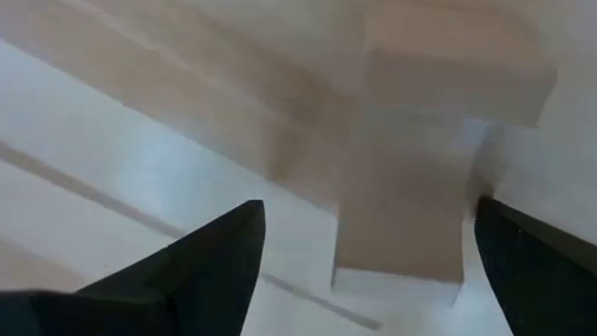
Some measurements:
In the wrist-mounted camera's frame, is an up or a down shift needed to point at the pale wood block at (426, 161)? Up
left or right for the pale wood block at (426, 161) Right
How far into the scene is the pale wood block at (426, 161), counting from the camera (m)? About 0.106 m
